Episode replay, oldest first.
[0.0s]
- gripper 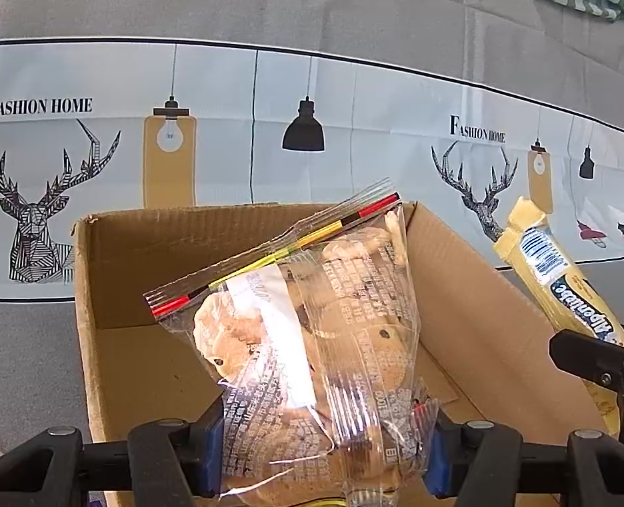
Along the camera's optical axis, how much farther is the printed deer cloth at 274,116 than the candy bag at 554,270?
370 millimeters.
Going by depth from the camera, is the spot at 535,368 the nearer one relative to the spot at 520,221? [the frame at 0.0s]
No.
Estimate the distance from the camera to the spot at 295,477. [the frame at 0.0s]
116 millimeters.
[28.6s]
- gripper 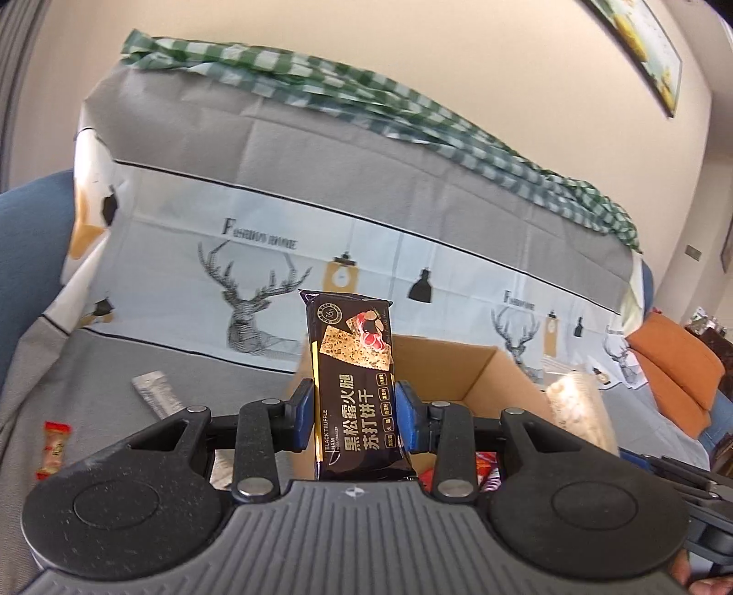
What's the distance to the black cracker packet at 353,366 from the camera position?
151 millimeters.
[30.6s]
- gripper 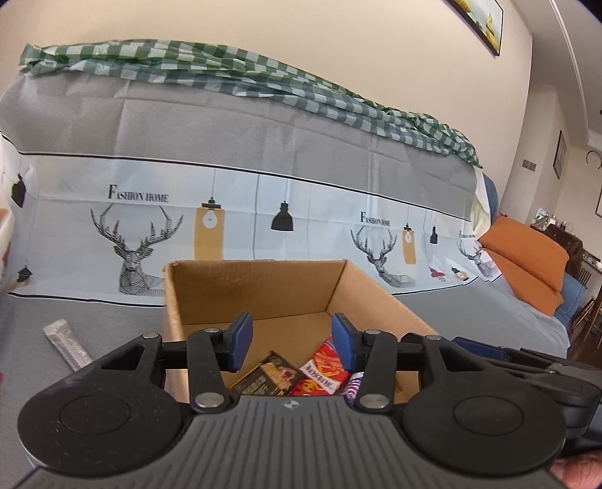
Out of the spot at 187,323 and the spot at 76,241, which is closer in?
The spot at 187,323.
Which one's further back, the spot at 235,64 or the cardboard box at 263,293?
The spot at 235,64.
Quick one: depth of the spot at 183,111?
488 millimeters.
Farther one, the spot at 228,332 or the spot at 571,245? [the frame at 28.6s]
The spot at 571,245.
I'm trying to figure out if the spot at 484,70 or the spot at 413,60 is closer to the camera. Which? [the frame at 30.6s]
The spot at 413,60.
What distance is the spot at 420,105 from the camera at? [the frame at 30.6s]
936 millimeters.
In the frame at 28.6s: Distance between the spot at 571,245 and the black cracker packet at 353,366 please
928 millimeters.
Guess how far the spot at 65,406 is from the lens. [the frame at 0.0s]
321 millimeters.
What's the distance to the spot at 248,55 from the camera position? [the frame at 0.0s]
550 millimeters.
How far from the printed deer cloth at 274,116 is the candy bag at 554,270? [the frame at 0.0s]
438 millimeters.
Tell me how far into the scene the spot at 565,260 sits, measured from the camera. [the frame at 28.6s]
821 millimeters.
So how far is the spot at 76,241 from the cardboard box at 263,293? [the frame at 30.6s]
380 millimeters.
